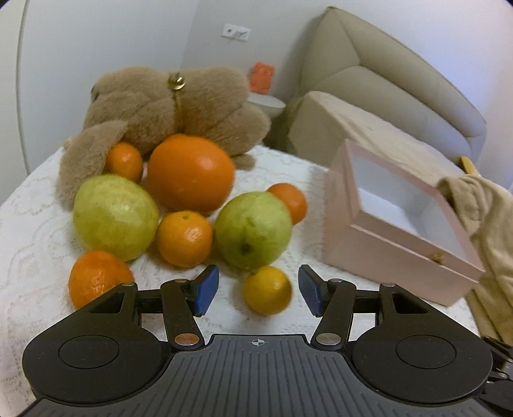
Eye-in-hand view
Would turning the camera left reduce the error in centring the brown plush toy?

yes

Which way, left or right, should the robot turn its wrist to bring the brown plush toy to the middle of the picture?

left

